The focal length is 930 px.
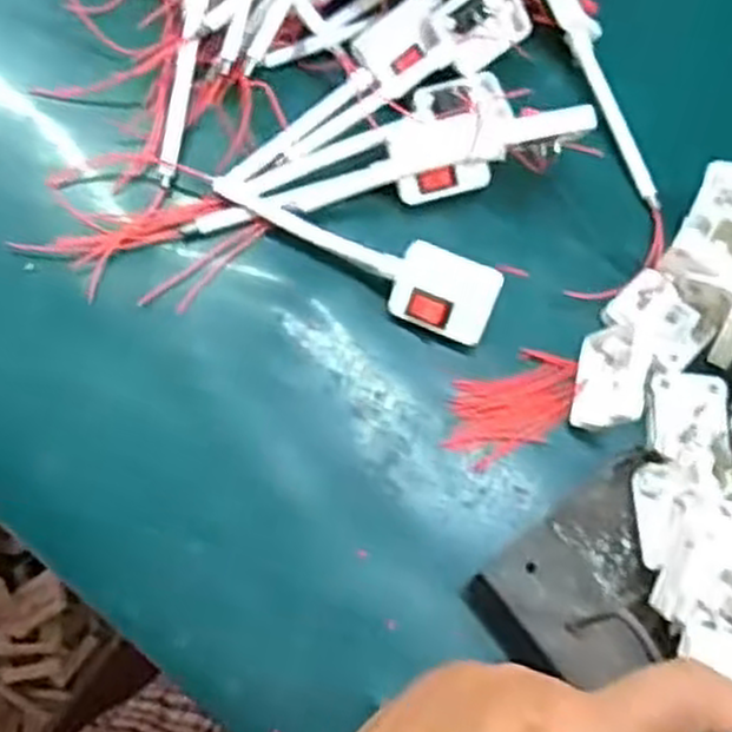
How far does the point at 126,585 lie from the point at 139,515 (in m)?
0.03

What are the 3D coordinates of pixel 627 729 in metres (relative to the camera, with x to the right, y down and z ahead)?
(0.067, 0.092, 0.239)

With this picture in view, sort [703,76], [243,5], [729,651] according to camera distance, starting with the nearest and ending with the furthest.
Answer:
[729,651] < [243,5] < [703,76]

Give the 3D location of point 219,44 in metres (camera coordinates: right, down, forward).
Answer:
(-0.077, -0.171, 0.491)

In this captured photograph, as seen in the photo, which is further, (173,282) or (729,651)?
(173,282)

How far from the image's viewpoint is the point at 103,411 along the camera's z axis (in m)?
0.43

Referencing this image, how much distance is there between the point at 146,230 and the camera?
46.6cm

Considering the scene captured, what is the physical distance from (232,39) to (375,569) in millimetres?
280

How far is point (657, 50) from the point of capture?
869mm

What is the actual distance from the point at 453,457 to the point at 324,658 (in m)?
0.11

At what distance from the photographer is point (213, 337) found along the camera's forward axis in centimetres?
44.8

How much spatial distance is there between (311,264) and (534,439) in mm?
139

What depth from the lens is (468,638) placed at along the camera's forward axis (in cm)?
40.3

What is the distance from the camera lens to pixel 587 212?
0.48 metres

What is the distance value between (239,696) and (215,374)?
0.466 feet

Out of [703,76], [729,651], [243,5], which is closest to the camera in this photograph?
[729,651]

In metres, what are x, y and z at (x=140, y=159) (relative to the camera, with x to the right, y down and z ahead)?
(-0.116, -0.107, 0.484)

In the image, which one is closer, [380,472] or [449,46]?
[380,472]

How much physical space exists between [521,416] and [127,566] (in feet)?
0.62

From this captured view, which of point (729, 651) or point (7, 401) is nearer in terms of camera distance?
point (729, 651)

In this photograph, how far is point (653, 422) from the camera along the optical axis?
0.44 m

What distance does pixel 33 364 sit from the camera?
435 millimetres

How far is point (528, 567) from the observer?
0.40 metres
